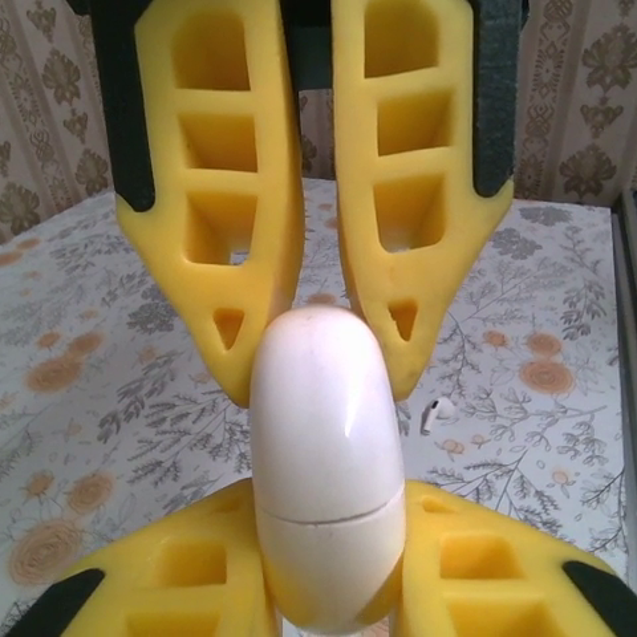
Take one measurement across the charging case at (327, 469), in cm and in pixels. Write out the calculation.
Actual span ≈ 2.0 cm
Edges: (252, 473), (404, 466)
Span in pixels = √((404 - 252)² + (473 - 466)²) = 152 px
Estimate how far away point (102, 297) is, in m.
0.530
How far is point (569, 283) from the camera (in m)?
0.502
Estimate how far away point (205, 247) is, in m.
0.086
